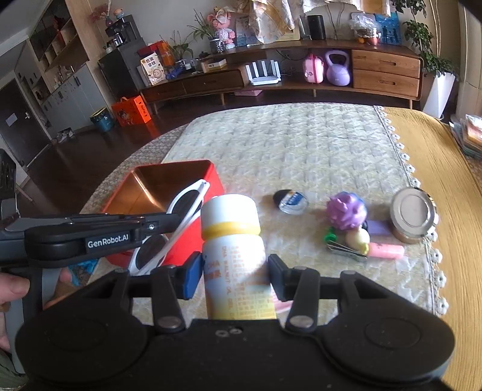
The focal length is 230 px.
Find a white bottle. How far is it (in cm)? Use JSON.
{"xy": [233, 240], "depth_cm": 13.1}
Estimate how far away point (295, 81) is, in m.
1.50
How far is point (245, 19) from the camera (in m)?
1.37
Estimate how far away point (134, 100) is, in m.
1.93
